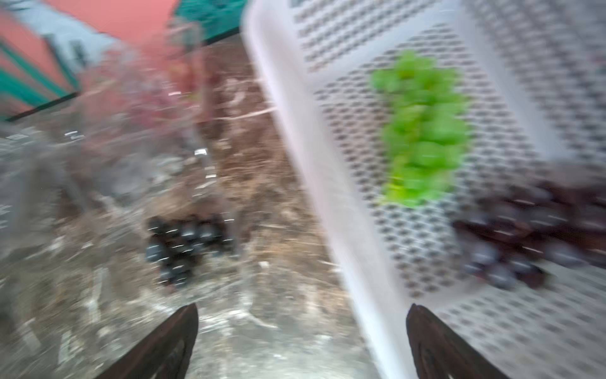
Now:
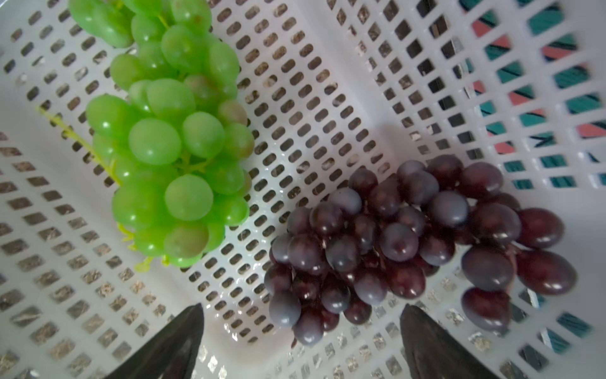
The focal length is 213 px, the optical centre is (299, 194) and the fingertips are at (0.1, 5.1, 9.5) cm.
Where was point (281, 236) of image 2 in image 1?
[463, 216]
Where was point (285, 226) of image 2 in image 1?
[464, 213]
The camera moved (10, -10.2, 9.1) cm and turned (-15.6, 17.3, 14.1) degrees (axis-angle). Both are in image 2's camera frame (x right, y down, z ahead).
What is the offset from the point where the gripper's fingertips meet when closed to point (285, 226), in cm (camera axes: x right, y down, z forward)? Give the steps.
Match in image 1: (464, 213)
Lens distortion: small
Without the rotation = (464, 213) rotated by (15.6, -17.3, -14.1) degrees = (375, 128)
Disparity in y = 128 - 226 = -98 px
Pixels from centre = 128 - 194 = -66 px
Depth = (focal length · move down - pixels from centre · move ahead) / disparity = (213 · (-10.2) - (-66) · 9.1) / (-98) = (-2172.6 - (-600.6)) / (-98) = -1572 / (-98) = 16.0 cm
Right of the camera ≈ -1.1 cm
Down from the camera ≈ 2.2 cm
Offset = (right, down, depth) - fingertips = (-1.1, 2.2, 16.0) - (0.1, 5.1, 9.5) = (-1.2, -2.9, 6.5) cm
If I closed now, would that point be between the fingertips? no
